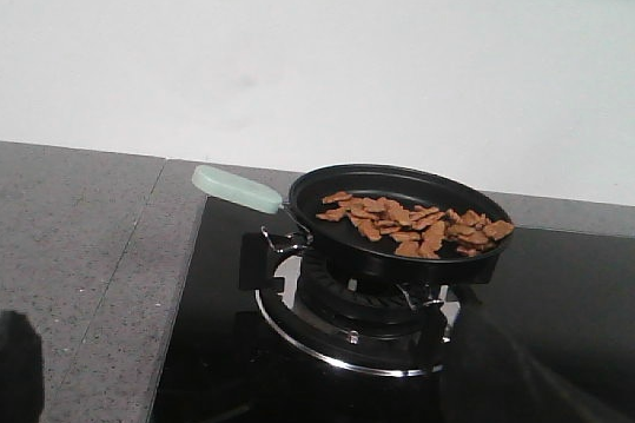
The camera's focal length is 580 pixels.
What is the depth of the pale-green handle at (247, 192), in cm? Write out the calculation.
Physical size ≈ 6.3 cm
Edges: (194, 175), (282, 204)
Size in the image = sqrt((282 - 194)^2 + (204 - 175)^2) = 93 px
Depth = focal length * physical size / size in the image = 580 * 6.3 / 93 = 39.3 cm
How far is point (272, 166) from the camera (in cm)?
71.4
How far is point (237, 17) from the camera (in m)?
0.628
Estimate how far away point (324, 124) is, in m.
0.685
